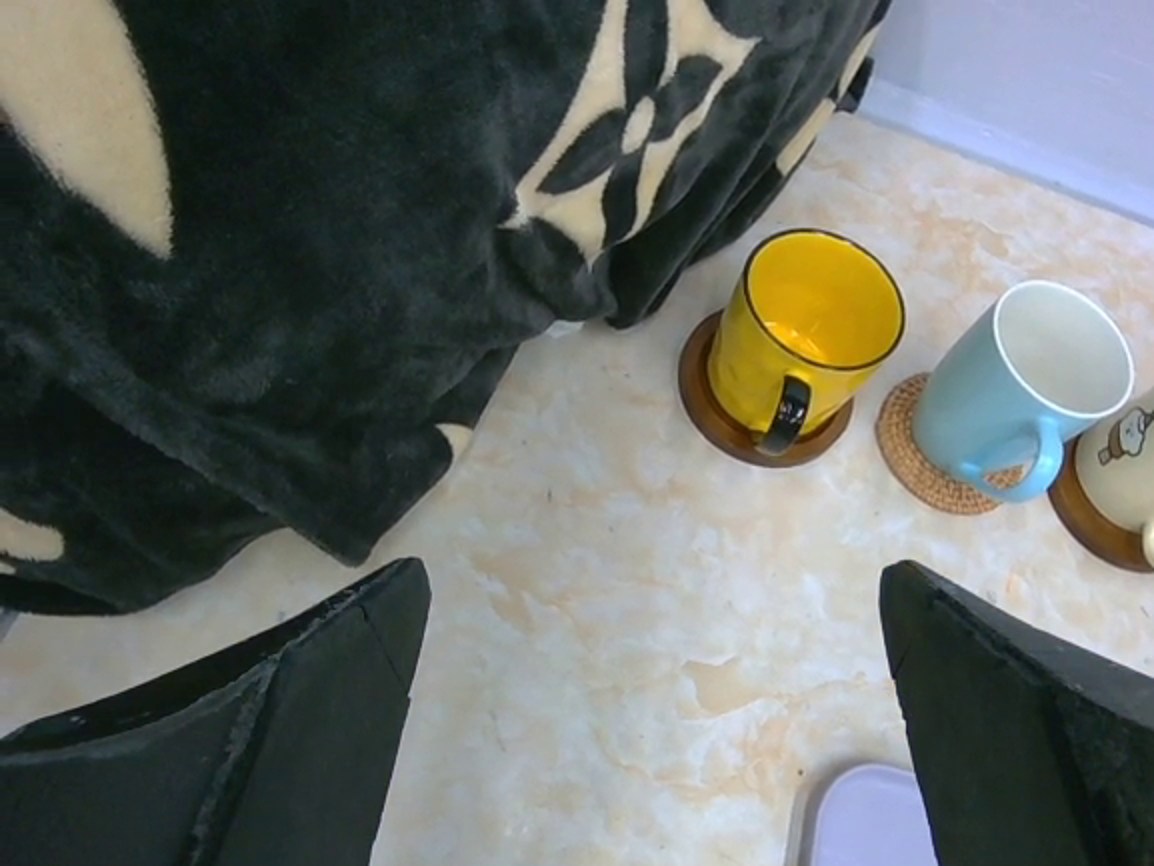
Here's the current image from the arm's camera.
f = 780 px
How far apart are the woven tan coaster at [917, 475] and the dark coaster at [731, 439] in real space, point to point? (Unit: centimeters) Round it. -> 12 centimeters
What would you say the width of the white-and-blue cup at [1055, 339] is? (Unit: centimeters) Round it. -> 8 centimeters
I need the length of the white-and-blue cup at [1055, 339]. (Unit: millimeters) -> 118 millimeters
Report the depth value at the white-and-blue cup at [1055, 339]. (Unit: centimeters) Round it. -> 43 centimeters
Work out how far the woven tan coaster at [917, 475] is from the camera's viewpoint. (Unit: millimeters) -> 473 millimeters
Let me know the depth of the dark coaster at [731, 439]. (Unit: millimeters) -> 450 millimeters
